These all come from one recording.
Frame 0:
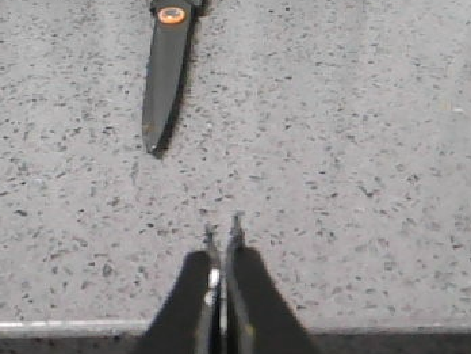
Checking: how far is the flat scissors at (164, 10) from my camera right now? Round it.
28 cm.
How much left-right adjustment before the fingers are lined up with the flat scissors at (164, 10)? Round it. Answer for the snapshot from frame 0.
Left: 2 cm.
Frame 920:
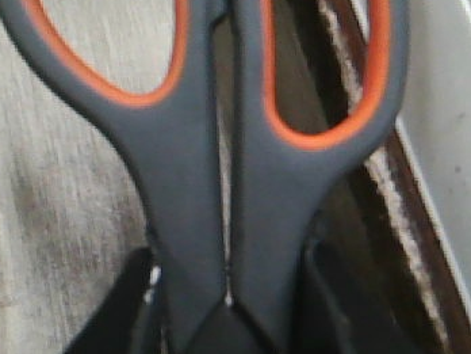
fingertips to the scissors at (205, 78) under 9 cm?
Yes.
